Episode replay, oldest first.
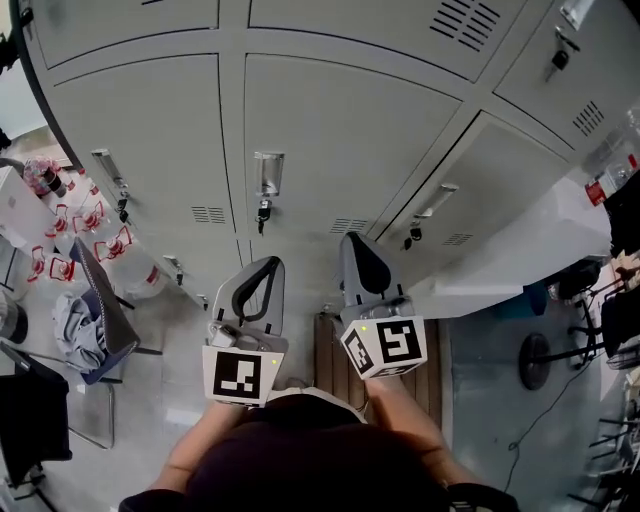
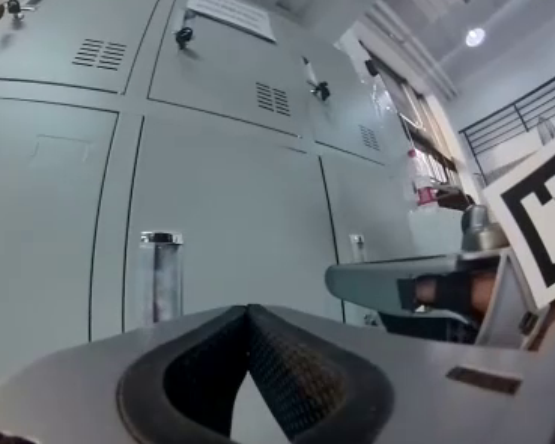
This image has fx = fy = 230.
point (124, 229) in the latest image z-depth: 0.195 m
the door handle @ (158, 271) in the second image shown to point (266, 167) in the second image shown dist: 0.199 m
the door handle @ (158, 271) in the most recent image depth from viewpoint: 0.205 m
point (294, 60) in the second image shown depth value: 0.449 m
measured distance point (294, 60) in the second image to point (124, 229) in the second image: 0.495 m
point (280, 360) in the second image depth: 0.085 m
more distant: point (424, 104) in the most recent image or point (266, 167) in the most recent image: point (424, 104) in the most recent image
